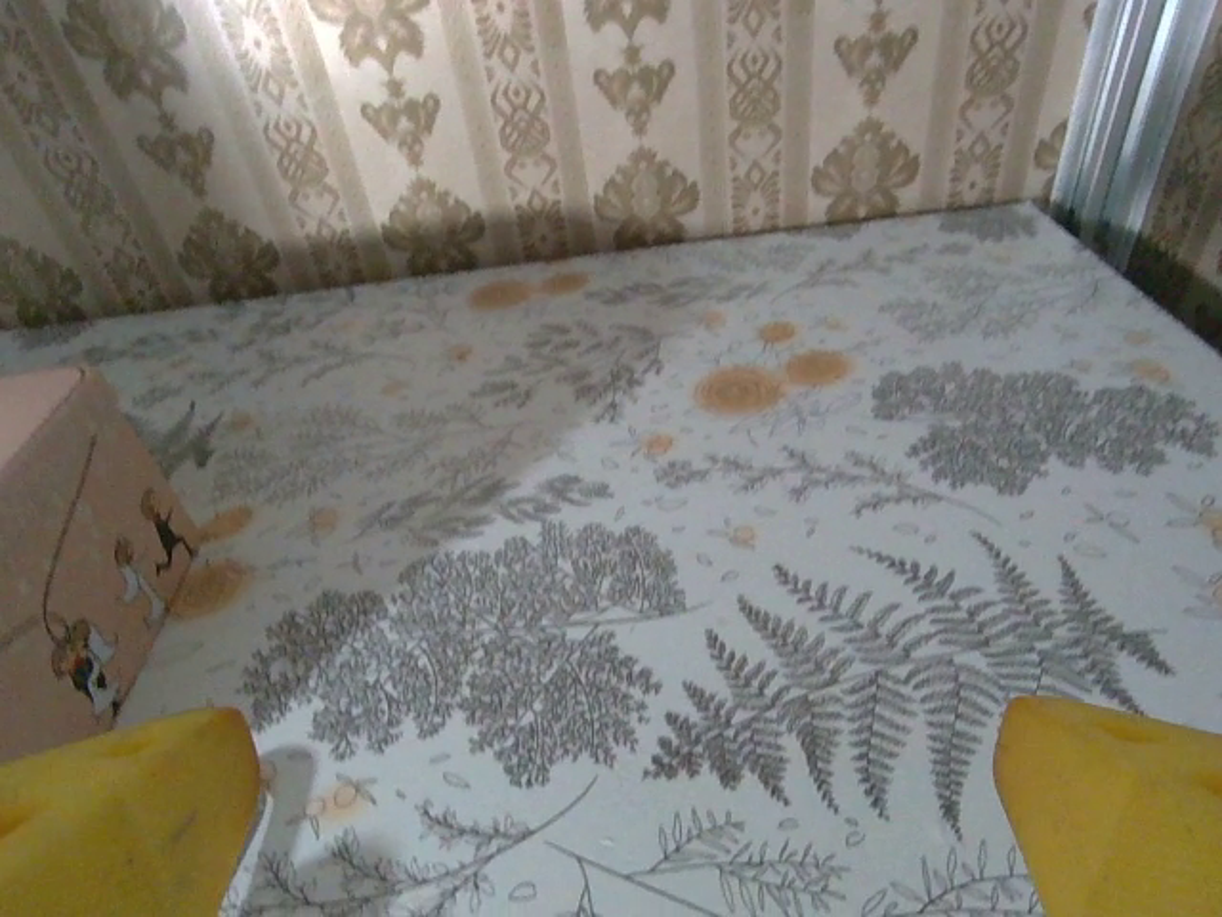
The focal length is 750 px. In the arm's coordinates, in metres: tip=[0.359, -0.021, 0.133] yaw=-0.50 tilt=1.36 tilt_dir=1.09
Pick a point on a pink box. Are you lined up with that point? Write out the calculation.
Pink box: pixel (100, 539)
Spot straight below the gripper: below the picture
Error right in the picture ≈ -0.186 m
Error up in the picture ≈ 0.136 m
Picture right, in the arm's axes = (cos(yaw), sin(yaw)) = (cos(-0.50), sin(-0.50)) = (0.878, -0.479)
Picture up, in the arm's axes = (-sin(yaw), cos(yaw)) = (0.479, 0.878)
Move = error right × picture right + error up × picture up = -0.186 × (0.878, -0.479) + 0.136 × (0.479, 0.878) = (-0.098, 0.209) m
New position = tip + move = (0.359, -0.021) + (-0.098, 0.209) = (0.261, 0.188) m
Distance to move = √((-0.098)² + 0.209²) = 0.231 m
Lined up (within 0.02 m)? 0.231 ≥ 0.02, so no
